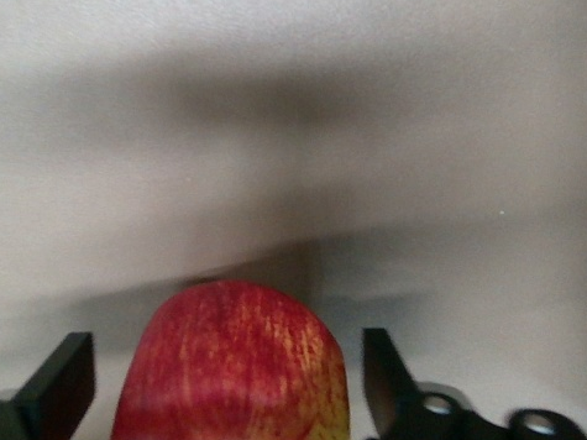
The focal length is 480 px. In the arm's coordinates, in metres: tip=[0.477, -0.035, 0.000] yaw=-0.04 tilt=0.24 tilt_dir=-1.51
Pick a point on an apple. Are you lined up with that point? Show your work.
Apple: at (234, 373)
Where the gripper would land: (231, 326)
Gap right in the image ~ 0.003 m
Gap up in the image ~ 0.025 m (measured parallel to the ground, though from here the point appears below the landing spot)
Image right, in the arm's axes = (cos(yaw), sin(yaw)) = (cos(-0.04), sin(-0.04)) = (0.999, -0.040)
Image up, in the arm's axes = (-sin(yaw), cos(yaw)) = (0.040, 0.999)
Move = gap right * image right + gap up * image up = 0.003 * (0.999, -0.040) + 0.025 * (0.040, 0.999) = (0.004, 0.025) m
Target = tip + move = (0.477, -0.035) + (0.004, 0.025) = (0.481, -0.010) m
Distance to move = sqrt(0.004**2 + 0.025**2) = 0.025 m
Lined up (within 0.02 m)? 0.025 >= 0.02, so no
